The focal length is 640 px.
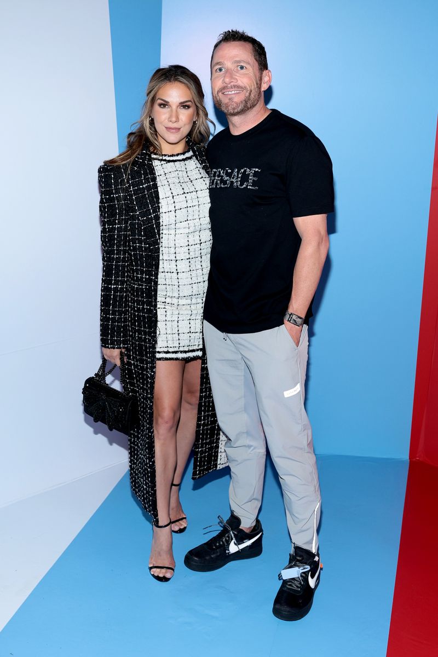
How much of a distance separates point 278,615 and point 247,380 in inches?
32.0

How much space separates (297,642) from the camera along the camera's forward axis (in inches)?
81.6

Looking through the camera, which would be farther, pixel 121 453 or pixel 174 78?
pixel 121 453

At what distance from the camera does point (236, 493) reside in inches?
99.5

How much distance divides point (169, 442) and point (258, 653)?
31.0 inches

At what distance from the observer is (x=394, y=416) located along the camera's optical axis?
3180mm

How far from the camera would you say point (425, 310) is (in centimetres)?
302

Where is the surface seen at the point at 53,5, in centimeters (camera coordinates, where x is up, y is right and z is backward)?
(134, -69, -265)

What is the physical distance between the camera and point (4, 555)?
256 centimetres

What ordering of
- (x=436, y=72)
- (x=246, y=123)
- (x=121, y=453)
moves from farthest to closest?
(x=121, y=453) > (x=436, y=72) > (x=246, y=123)

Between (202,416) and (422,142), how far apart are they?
5.06 ft

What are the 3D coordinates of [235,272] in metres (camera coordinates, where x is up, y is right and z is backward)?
(0.19, 0.06, -2.19)

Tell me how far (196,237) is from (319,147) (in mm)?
538

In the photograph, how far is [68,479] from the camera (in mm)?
3078

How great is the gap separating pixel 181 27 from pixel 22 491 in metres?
2.24

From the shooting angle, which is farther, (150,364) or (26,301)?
(26,301)

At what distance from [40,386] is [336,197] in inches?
63.4

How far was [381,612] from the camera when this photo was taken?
2182 millimetres

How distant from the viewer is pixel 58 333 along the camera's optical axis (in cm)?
292

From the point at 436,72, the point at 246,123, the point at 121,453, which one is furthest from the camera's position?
the point at 121,453

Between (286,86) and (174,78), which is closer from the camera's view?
(174,78)

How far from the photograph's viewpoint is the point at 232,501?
8.39ft

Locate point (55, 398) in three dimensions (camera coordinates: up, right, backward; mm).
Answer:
(-323, -757, -2959)
